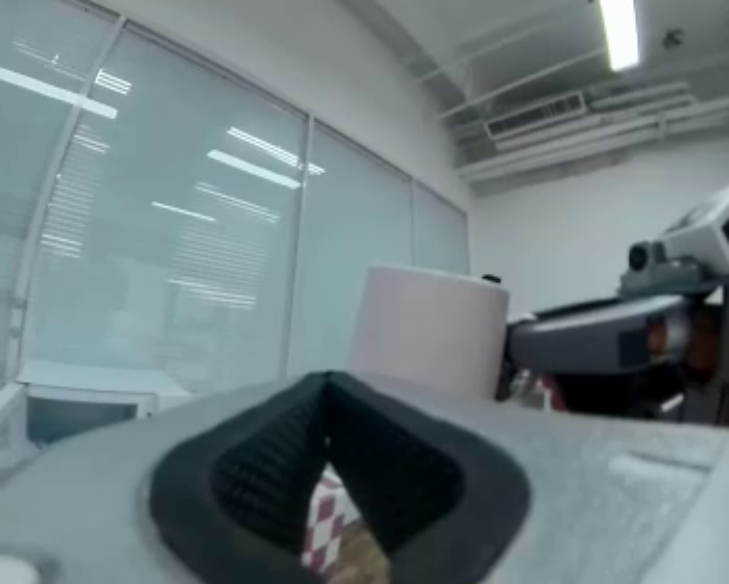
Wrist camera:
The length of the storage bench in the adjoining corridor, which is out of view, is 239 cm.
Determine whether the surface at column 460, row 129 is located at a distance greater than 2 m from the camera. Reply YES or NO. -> YES
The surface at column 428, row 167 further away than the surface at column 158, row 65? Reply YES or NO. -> YES
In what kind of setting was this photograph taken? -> The photograph was taken indoors, in a room with white walls and large glass panels.
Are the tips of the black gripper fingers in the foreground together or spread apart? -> The tips of the black gripper fingers are together.
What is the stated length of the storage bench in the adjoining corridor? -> The stated length of the storage bench is 239 cm.
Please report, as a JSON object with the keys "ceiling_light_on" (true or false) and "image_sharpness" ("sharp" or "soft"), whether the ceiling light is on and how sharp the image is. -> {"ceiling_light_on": true, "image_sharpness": "soft"}
